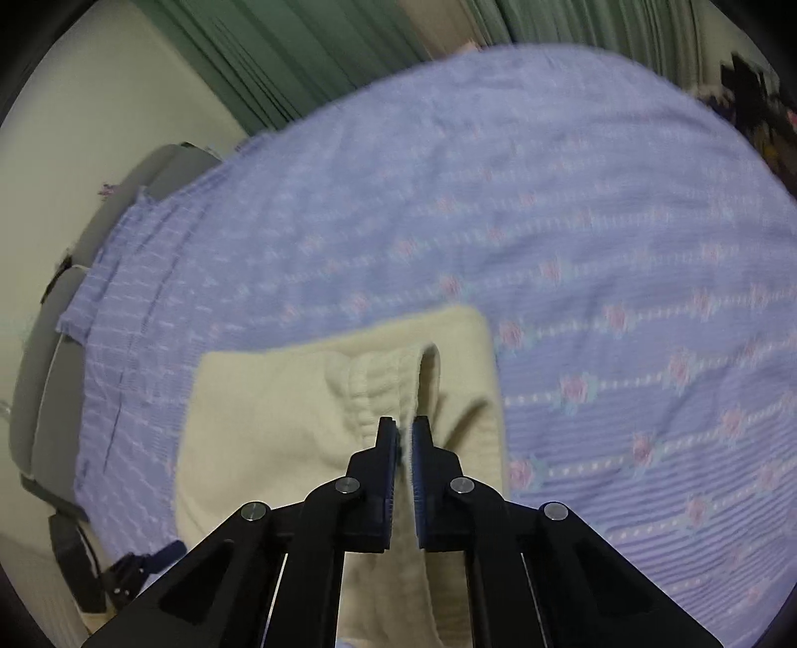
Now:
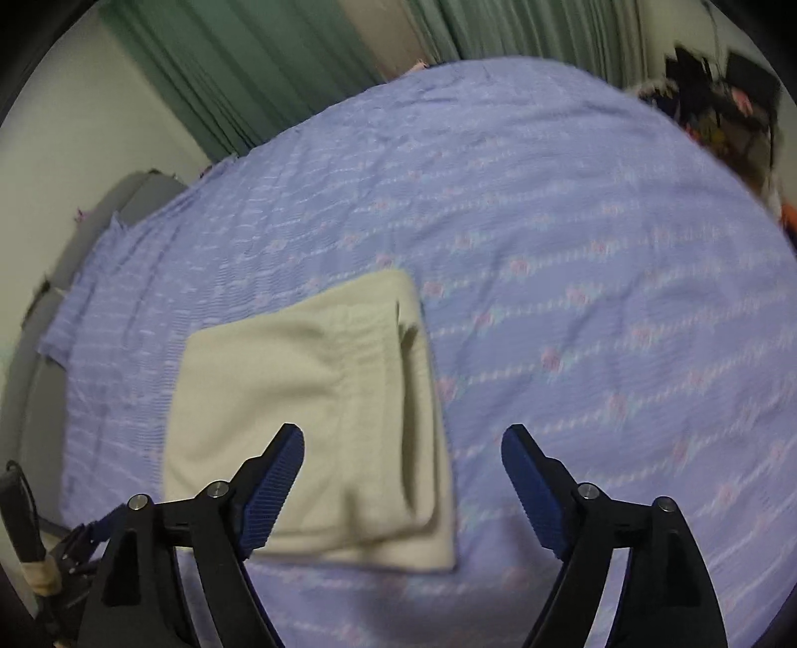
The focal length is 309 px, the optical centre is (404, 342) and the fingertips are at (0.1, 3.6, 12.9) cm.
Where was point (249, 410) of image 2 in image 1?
[262, 460]
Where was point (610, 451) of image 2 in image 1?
[679, 558]
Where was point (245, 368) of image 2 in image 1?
[260, 410]
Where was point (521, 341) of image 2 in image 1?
[614, 424]
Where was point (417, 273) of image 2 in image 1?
[492, 312]
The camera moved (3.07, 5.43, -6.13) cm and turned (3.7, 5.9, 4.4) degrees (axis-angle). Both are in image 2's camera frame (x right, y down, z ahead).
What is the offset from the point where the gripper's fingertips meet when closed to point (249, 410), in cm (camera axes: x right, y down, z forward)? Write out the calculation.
In image 1: (262, 460)
Lens distortion: too large to triangulate
Depth by eye ~ 24.5 cm
Right of the camera ~ -13.9 cm
Down from the camera ~ 6.1 cm
From the fingertips = (right, down, depth) - fingertips = (-13.9, 6.1, 24.5) - (0.1, 3.6, 12.9) = (-14.0, 2.5, 11.6) cm
If I closed now, would that point be between the fingertips? no
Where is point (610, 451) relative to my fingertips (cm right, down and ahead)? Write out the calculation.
In image 1: (679, 558)
Lens distortion: too large to triangulate
Depth by eye ~ 17.0 cm
Right of the camera ~ 14.4 cm
Down from the camera ~ 7.6 cm
From the fingertips = (right, down, depth) - fingertips = (14.4, 7.6, 17.0) - (0.1, 3.6, 12.9) = (14.3, 4.0, 4.1) cm
If I closed now, would that point be between the fingertips? no
